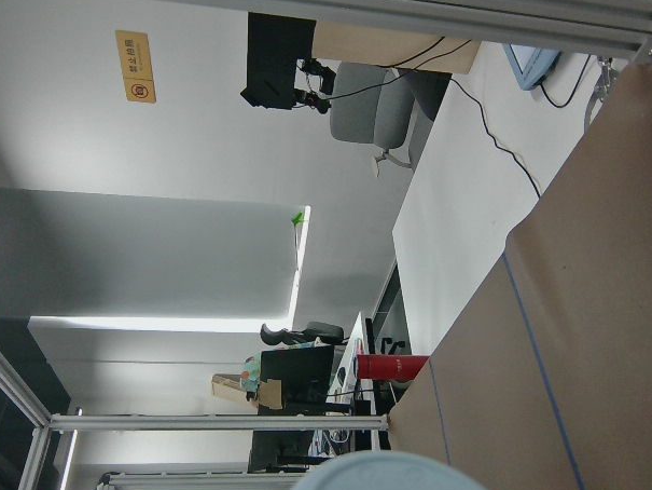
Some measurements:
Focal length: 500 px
Estimate how far from the lens the spot at (447,50) is. [meters]
About 1.18 metres.
Could you estimate how far the spot at (198,71) is from the camera in meters?
About 2.62 metres.
Find the real distance, not the image one, between the spot at (500,370) and the spot at (283,75). [meters]
About 0.84 metres.
